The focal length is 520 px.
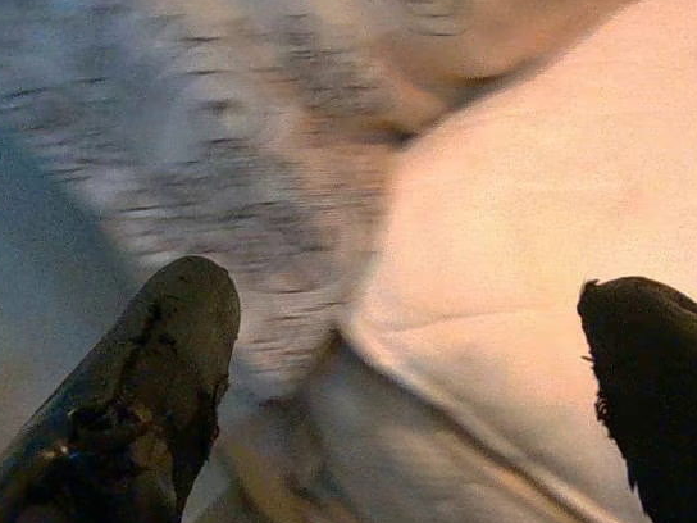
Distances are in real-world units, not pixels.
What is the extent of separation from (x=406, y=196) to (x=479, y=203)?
0.053 m

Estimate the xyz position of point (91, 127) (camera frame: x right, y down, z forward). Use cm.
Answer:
(-11.9, -6.2, 24.5)

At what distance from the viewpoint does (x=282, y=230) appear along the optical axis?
11.12 inches

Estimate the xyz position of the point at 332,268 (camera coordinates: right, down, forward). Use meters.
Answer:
(-0.009, 0.004, 0.300)

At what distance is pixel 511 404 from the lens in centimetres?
28.5

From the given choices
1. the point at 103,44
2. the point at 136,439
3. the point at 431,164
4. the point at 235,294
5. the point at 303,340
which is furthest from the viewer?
the point at 431,164

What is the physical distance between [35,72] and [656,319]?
0.846ft

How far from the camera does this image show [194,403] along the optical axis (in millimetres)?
75

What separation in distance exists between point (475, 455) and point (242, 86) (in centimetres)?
24.4

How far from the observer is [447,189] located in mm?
386

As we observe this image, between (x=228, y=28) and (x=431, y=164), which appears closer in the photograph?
(x=228, y=28)

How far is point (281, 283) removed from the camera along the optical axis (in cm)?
29.0

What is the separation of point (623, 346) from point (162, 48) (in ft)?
0.747

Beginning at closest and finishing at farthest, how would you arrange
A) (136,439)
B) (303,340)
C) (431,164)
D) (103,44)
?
1. (136,439)
2. (103,44)
3. (303,340)
4. (431,164)

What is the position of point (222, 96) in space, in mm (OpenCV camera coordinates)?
(-61, -79, 252)

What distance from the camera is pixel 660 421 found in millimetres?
76

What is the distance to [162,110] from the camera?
0.811 feet

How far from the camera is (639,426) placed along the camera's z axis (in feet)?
0.267

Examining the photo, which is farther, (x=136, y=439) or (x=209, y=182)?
(x=209, y=182)

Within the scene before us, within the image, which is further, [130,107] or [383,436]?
[383,436]

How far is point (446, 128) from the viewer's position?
0.455 m

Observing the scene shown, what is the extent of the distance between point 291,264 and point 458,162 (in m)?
0.191
